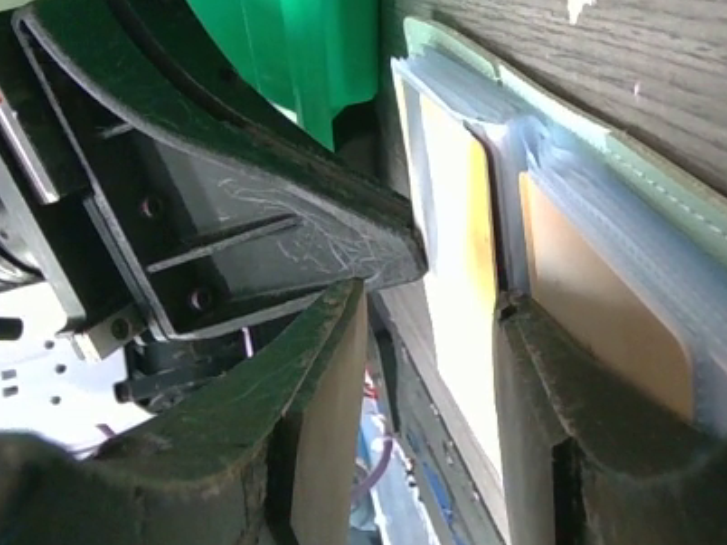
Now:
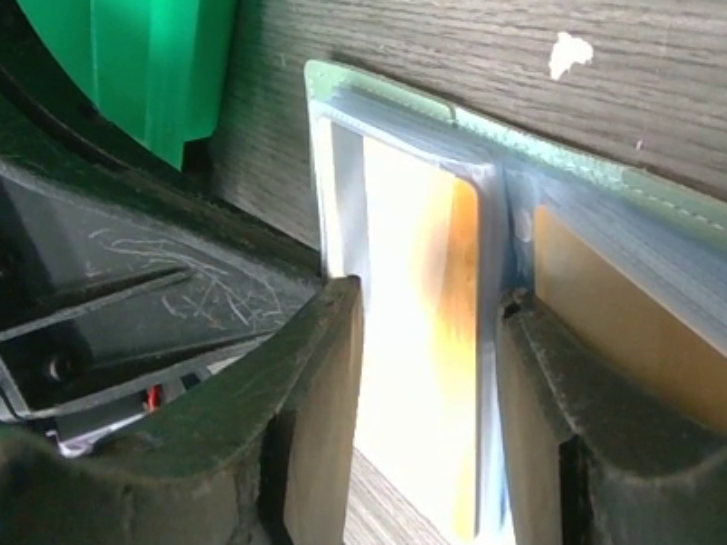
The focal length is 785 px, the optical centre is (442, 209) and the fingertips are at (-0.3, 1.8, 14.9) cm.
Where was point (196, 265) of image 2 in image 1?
[301, 212]
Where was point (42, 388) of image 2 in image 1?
[187, 315]
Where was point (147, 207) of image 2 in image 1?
[259, 159]
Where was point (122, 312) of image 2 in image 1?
[247, 253]
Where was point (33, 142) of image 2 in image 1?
[170, 102]
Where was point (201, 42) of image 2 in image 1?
[345, 9]
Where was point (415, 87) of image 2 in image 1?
[477, 43]
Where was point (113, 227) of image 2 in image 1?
[233, 177]
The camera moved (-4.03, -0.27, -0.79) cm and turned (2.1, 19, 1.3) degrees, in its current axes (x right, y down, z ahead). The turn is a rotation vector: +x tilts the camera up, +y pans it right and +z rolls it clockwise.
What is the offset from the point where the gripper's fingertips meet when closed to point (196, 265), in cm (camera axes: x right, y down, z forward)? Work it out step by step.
Same point in image 1: (301, 212)
Lens distortion: small
Corrected for the turn = (301, 212) rotated by (-2.1, -19, -1.3) degrees = (4, 250)
Shift in x = 4 − 196 = -192 px
Pixels from centre = 4 − 442 = -438 px
Depth = (focal length × move right − pixels from centre × move ahead) / shift = (785 × (-4.03) − (-438) × (-0.79)) / (-192) = (-3163.55 − 346.02) / (-192) = -3509.57 / (-192) = 18.3 cm
Right of the camera = (x − centre x) × depth / focal length = (196 − 442) × 18.3 / 785 = -5.7 cm
Down from the camera = (y − centre y) × depth / focal length = (265 − 209) × 18.3 / 785 = 1.3 cm
Offset = (right, down, depth) − fingertips = (-5.7, 1.3, 18.3) − (-0.3, 1.8, 14.9) = (-5.4, -0.5, 3.4) cm
Would the fingertips close on that exact spot? no
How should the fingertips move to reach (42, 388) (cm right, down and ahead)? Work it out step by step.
Same point in image 1: (187, 315)
Lens distortion: small
Corrected for the turn = (187, 315) rotated by (-2.1, -19, -1.3) degrees = (-149, 378)
Shift in x = -149 − 42 = -191 px
Pixels from centre = -149 − 442 = -591 px
Depth = (focal length × move right − pixels from centre × move ahead) / shift = (785 × (-4.03) − (-591) × (-0.79)) / (-191) = (-3163.55 − 466.89) / (-191) = -3630.44 / (-191) = 19.0 cm
Right of the camera = (x − centre x) × depth / focal length = (42 − 442) × 19.0 / 785 = -9.7 cm
Down from the camera = (y − centre y) × depth / focal length = (388 − 209) × 19.0 / 785 = 4.3 cm
Offset = (right, down, depth) − fingertips = (-9.7, 4.3, 19.0) − (-0.3, 1.8, 14.9) = (-9.4, 2.5, 4.1) cm
Would the fingertips close on that exact spot? no
